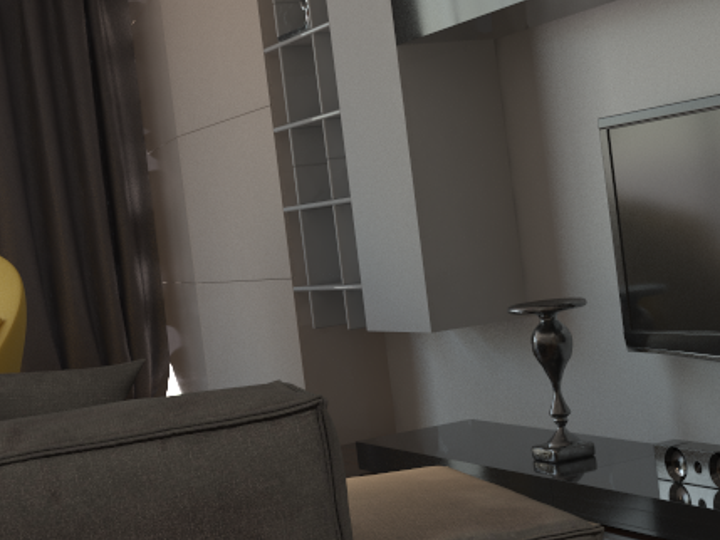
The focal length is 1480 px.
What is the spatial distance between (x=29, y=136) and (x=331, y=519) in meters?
6.17

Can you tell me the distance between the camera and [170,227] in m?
7.49

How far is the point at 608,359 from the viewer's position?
15.3ft

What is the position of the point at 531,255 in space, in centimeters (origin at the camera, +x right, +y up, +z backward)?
(58, 5, -501)

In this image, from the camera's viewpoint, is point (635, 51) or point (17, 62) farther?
point (17, 62)

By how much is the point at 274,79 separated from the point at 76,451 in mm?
4231

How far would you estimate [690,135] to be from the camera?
156 inches

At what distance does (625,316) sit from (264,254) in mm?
2179

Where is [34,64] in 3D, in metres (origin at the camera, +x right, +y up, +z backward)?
(-1.68, 1.06, -7.60)

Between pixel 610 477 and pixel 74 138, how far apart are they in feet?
14.8

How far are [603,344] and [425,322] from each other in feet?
2.00

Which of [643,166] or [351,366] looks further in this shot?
[351,366]

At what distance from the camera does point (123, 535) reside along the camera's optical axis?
1.78 meters

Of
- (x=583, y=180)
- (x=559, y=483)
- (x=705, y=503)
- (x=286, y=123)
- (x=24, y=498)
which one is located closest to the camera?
(x=24, y=498)

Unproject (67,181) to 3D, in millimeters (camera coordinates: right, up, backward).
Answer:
(-1539, 465, -7789)

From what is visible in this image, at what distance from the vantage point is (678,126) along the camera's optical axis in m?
4.00

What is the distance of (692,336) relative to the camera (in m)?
4.05

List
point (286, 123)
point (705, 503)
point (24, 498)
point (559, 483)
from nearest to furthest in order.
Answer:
point (24, 498) → point (705, 503) → point (559, 483) → point (286, 123)

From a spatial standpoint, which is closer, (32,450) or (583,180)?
(32,450)

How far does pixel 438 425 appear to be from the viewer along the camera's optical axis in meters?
5.77

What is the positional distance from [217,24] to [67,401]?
4.39 metres

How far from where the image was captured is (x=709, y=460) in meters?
3.76

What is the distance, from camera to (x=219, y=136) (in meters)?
6.45
